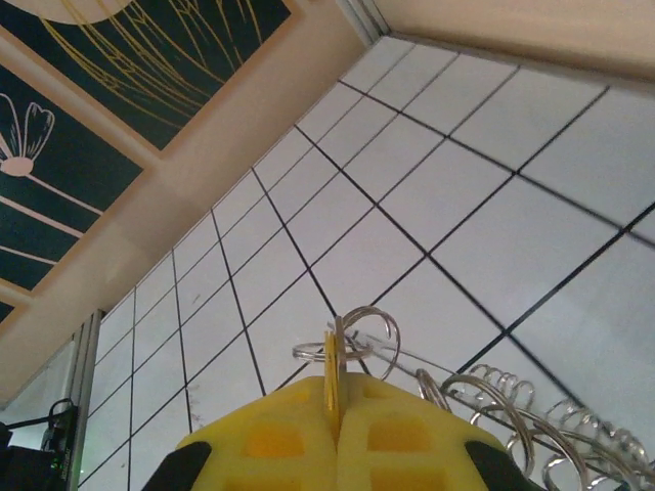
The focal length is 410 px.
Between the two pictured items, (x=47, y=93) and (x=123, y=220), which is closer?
(x=47, y=93)

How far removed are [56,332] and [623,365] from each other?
88.9cm

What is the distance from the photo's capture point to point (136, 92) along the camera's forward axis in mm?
619

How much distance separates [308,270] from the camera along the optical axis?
44.2cm

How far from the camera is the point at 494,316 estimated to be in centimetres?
28.5

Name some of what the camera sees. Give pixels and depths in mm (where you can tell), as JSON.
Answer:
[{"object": "key", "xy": [331, 366], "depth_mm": 85}, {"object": "keyring", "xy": [532, 428]}]

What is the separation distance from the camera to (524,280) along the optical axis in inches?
11.23

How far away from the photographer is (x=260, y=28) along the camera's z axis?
0.633 m

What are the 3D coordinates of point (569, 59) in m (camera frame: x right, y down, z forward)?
(0.230, -0.180, 0.379)

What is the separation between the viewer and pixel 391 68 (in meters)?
0.569

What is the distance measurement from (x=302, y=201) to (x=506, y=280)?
0.296 meters

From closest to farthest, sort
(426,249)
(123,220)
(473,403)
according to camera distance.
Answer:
(473,403), (426,249), (123,220)

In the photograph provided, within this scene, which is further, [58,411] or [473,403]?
[58,411]

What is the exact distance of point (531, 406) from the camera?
241mm

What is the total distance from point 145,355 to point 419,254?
0.422 meters

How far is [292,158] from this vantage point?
0.609 meters

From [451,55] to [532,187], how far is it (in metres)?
0.252

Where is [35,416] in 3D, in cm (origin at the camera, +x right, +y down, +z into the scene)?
(-50.3, 28.8, 69.0)
